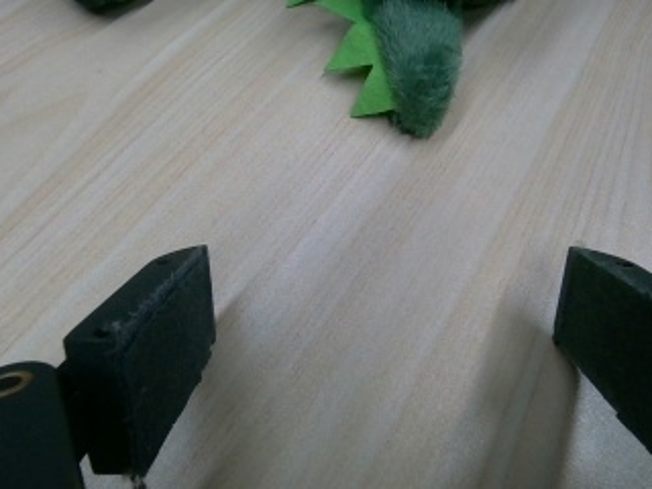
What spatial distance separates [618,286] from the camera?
7.1 cm

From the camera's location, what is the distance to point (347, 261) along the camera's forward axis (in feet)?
0.37

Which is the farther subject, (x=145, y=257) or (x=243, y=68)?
(x=243, y=68)

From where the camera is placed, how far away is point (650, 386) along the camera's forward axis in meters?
0.07

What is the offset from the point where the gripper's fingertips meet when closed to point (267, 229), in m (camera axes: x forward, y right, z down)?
(0.005, -0.030, -0.012)

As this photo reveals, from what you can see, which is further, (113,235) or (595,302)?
(113,235)

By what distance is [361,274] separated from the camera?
11.1 centimetres

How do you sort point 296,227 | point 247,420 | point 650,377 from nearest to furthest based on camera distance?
point 650,377, point 247,420, point 296,227

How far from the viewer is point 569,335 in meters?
0.09

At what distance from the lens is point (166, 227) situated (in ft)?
0.39

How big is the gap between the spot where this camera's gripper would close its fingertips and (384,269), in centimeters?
0.2

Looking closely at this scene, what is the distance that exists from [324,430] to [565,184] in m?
0.09

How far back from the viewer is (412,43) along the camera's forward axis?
0.399 feet

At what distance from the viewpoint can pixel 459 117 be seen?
0.440 ft

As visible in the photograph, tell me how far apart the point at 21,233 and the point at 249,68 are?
8.3 cm

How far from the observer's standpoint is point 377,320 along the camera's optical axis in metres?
0.10

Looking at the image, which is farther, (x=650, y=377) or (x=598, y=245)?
(x=598, y=245)

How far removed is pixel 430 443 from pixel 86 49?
16.2 centimetres

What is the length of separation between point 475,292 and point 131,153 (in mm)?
104

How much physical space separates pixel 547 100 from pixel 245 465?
13.3 cm

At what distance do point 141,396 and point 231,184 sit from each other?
0.242ft

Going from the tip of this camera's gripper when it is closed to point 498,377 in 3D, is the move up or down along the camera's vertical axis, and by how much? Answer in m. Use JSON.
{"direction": "down", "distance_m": 0.023}

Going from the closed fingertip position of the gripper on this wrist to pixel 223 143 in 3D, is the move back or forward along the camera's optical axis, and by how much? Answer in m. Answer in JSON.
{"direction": "forward", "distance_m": 0.019}

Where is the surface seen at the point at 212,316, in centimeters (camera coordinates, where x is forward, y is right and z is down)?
(9.2, -2.3, 1.5)

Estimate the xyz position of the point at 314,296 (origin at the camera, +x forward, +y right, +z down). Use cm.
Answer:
(10.9, -0.3, 1.3)

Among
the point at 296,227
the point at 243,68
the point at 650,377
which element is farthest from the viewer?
the point at 243,68

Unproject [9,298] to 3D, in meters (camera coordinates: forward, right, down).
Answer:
(0.112, -0.078, 0.013)
